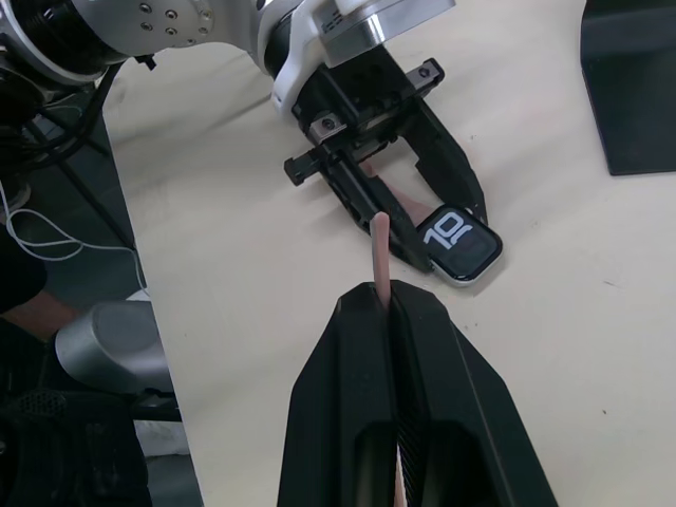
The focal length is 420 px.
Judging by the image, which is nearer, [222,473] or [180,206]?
[222,473]

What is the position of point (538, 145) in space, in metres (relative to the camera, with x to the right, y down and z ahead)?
(0.103, -0.054, 0.210)

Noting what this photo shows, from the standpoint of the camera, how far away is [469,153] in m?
0.22

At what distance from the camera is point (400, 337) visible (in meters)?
0.07

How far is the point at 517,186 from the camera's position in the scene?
20.0cm

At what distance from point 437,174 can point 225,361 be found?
0.13m

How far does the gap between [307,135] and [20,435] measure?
253mm

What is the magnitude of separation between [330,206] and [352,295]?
13.7cm

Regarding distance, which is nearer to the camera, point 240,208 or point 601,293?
point 601,293

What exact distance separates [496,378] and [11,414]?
31.3 centimetres

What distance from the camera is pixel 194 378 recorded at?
0.606ft

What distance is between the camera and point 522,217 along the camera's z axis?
0.19 meters

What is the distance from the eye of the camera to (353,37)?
0.14m

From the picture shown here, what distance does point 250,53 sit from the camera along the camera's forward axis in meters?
0.21

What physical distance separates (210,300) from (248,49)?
0.13m

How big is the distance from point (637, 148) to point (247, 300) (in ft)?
0.66

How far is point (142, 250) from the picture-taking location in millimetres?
231

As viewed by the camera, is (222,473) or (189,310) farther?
(189,310)

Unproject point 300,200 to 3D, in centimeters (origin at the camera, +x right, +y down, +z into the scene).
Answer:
(-2.1, -2.7, 22.5)

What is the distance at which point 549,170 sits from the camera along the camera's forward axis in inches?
7.90

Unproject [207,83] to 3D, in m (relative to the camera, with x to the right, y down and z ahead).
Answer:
(-0.096, -0.122, 0.300)
